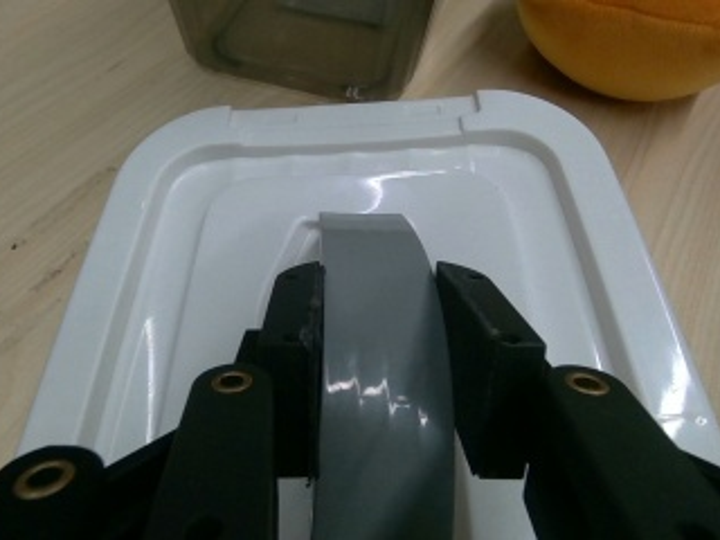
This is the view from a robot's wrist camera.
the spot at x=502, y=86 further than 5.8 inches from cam Yes.
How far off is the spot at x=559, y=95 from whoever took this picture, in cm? Roughly 27.2 centimeters.
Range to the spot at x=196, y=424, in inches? Roughly 2.4 inches.
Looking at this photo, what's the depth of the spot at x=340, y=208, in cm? Roughly 19.2 centimeters.
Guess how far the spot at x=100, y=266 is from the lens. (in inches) Roughly 6.6 inches.
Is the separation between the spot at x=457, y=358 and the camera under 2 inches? No.
